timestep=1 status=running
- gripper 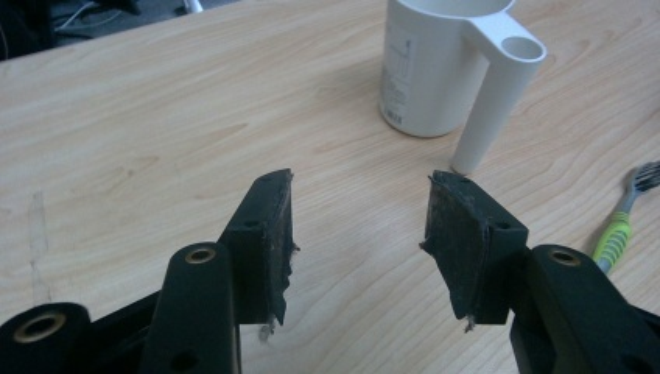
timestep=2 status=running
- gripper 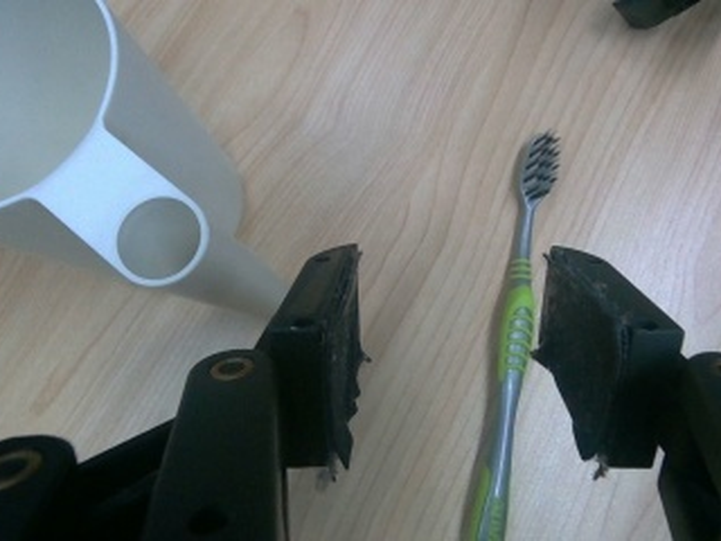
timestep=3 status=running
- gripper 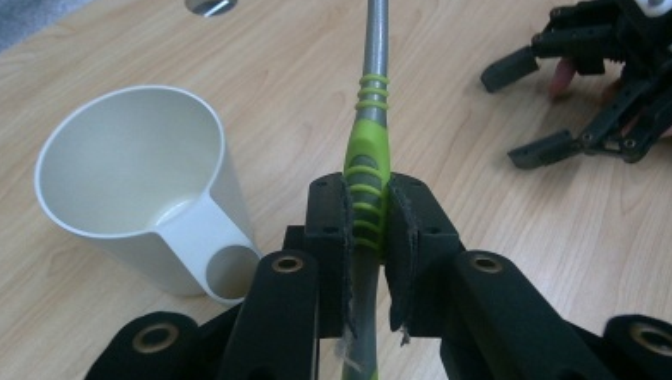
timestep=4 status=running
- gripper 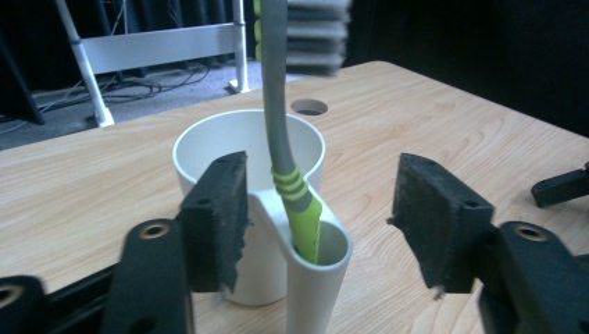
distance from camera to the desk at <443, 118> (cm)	39.7
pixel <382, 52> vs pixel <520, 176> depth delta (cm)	118.8
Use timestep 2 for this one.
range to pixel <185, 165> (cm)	16.4
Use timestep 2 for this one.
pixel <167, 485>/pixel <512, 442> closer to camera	pixel <167, 485>
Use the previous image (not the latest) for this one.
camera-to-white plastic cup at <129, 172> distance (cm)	19.6
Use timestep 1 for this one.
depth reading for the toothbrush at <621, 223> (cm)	20.6
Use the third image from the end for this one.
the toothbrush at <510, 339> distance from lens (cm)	18.3
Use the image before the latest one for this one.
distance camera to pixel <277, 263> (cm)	7.2
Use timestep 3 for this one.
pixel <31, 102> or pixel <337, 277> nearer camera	pixel <337, 277>
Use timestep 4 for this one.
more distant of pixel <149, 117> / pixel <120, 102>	pixel <120, 102>
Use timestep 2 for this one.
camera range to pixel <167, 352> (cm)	21.0
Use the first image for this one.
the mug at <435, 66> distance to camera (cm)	20.5
